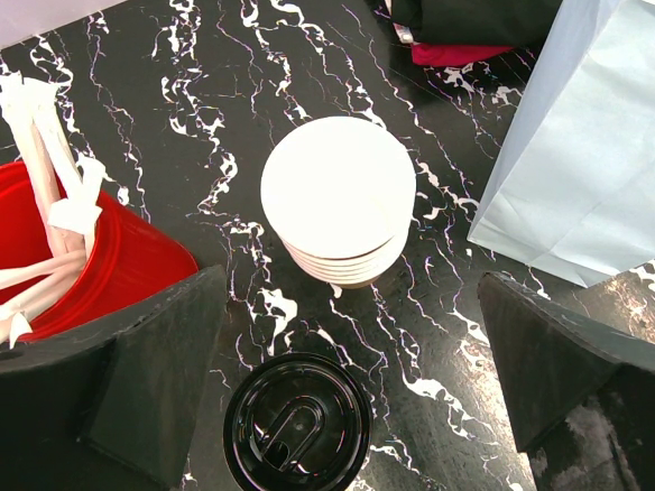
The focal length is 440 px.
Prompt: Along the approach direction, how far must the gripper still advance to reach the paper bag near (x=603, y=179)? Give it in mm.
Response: 90 mm more.

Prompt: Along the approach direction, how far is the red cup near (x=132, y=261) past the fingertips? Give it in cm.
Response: 8.1 cm along the approach axis.

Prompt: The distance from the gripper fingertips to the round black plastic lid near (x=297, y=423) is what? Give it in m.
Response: 0.176 m away.

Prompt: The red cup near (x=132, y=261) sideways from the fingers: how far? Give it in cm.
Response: Best guess: 14.5 cm to the left.

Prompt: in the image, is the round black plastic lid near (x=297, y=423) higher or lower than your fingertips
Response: The round black plastic lid near (x=297, y=423) is lower in the image.

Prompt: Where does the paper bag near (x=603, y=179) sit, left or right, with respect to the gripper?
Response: Easy: right.

